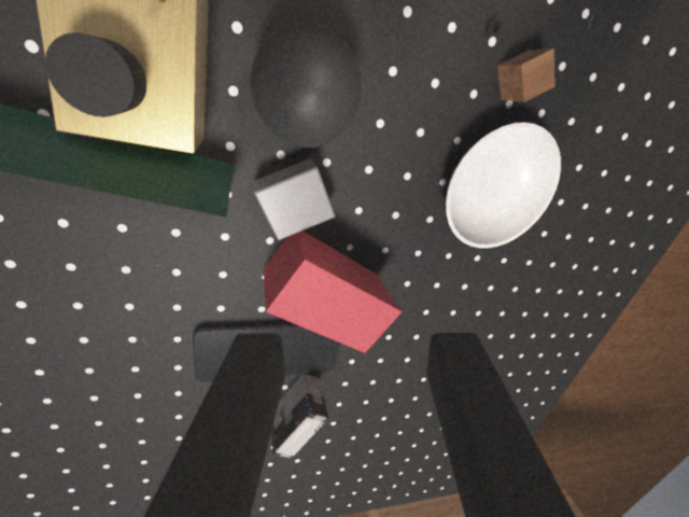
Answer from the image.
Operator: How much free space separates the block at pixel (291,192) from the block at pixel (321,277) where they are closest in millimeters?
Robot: 7
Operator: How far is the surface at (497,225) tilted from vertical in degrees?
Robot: 45
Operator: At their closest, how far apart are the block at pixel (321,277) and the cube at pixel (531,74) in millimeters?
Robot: 182
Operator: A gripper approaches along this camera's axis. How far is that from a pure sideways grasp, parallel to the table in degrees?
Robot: 57
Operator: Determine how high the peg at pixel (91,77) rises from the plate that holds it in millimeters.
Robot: 23
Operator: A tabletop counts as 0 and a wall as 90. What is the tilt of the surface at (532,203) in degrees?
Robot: 53
